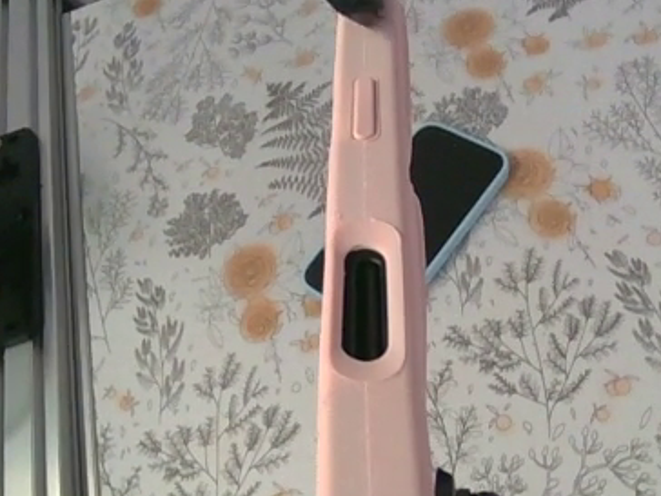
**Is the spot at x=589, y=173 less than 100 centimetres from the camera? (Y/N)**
Y.

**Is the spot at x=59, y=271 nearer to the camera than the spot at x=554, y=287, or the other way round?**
The spot at x=554, y=287.

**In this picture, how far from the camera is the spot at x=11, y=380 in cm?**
54.8 centimetres.

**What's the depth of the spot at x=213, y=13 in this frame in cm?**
69.4 centimetres.

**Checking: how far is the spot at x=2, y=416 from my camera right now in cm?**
53.9 centimetres.

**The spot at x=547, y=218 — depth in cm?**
49.7 centimetres.

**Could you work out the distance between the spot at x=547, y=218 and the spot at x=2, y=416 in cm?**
38.8 centimetres.

